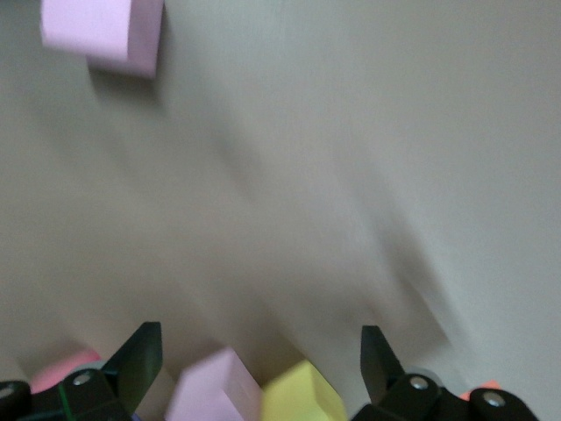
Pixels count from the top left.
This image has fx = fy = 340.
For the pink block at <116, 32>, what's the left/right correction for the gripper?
10.7 centimeters to the left
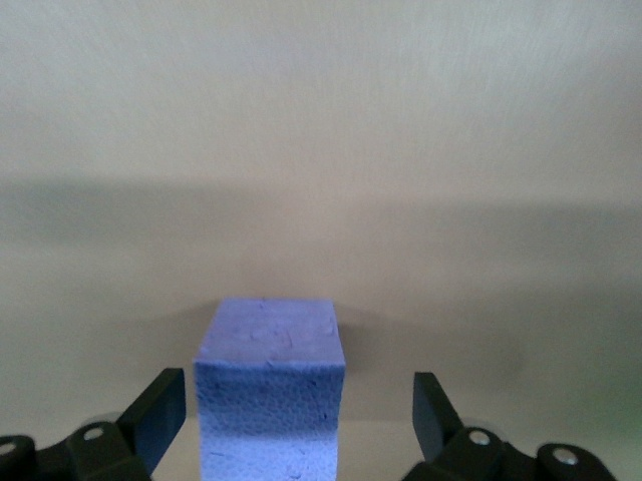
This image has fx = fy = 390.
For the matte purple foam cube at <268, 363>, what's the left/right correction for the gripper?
1.1 centimeters to the left
